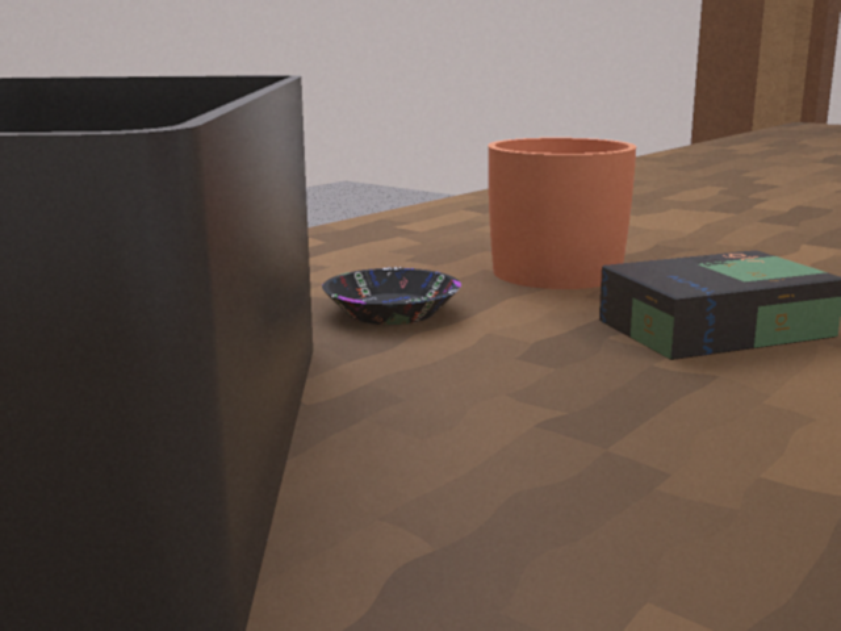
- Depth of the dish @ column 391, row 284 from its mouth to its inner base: 0.010 m
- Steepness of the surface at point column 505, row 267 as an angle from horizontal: 84 degrees
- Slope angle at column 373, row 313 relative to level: 47 degrees
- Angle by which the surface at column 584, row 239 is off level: 86 degrees
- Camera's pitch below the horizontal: 17 degrees
